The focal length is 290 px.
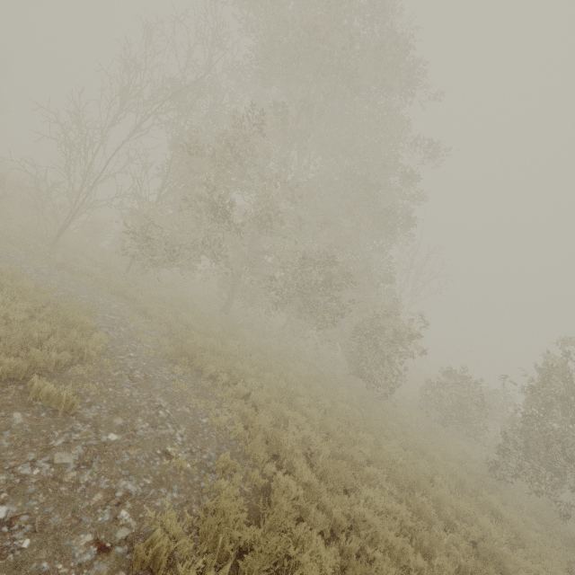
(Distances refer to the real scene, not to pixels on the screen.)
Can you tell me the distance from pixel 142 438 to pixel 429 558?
6.28 meters

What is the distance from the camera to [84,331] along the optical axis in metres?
7.66

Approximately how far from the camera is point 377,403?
14.3 metres

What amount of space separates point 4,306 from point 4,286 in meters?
1.43

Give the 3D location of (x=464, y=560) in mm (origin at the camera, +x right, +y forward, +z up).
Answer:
(3713, 6047, -5735)

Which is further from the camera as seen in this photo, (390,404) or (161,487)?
(390,404)

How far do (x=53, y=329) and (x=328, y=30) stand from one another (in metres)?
13.3

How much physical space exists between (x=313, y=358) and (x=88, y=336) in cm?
1050

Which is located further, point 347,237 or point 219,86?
point 347,237

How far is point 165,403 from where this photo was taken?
6789 mm

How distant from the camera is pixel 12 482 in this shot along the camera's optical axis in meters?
3.71

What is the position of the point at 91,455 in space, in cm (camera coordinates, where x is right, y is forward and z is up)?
(-314, 459, -269)

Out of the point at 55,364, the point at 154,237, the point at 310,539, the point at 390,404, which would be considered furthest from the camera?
the point at 390,404

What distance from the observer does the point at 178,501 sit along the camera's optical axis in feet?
15.0

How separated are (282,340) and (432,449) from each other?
9.12 metres

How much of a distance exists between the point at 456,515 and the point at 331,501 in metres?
4.63

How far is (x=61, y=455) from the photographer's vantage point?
4.36 metres

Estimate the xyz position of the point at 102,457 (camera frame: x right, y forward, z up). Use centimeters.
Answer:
(-300, 466, -276)

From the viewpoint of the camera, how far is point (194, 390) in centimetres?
798

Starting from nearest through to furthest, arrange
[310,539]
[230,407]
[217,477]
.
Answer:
[310,539] < [217,477] < [230,407]

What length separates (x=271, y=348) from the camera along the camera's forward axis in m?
14.3

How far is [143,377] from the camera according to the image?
7363mm
